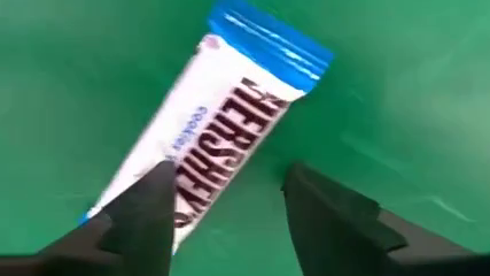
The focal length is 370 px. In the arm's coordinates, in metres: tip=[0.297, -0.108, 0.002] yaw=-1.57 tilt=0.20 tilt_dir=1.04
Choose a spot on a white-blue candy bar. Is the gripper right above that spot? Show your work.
White-blue candy bar: at (210, 129)
Spot straight below the gripper: (234, 176)
Gap right in the image ~ -0.006 m
Gap up in the image ~ 0.017 m
Image right, in the arm's axes = (cos(yaw), sin(yaw)) = (cos(-1.57), sin(-1.57)) = (0.001, -1.000)
Image up, in the arm's axes = (-sin(yaw), cos(yaw)) = (1.000, 0.001)
Move = gap right * image right + gap up * image up = -0.006 * (0.001, -1.000) + 0.017 * (1.000, 0.001) = (0.017, 0.006) m
Target = tip + move = (0.297, -0.108) + (0.017, 0.006) = (0.314, -0.102) m
Distance to move = sqrt(0.017**2 + 0.006**2) = 0.018 m
Lined up (within 0.02 m)? 0.018 < 0.02, so yes
